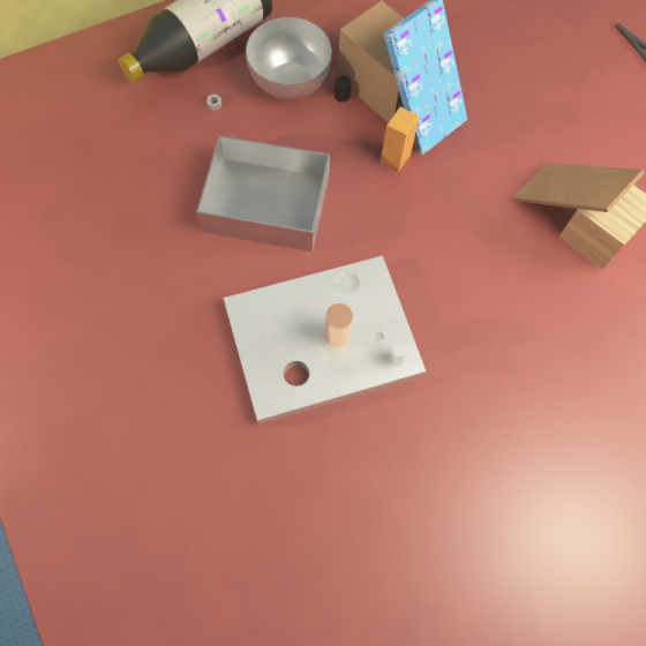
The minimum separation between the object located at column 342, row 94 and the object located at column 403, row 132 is 8 cm.
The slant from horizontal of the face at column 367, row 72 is 90°.
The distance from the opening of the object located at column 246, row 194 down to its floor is 4 cm.
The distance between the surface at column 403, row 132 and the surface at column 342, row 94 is 13 cm.
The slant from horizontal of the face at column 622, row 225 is 0°.
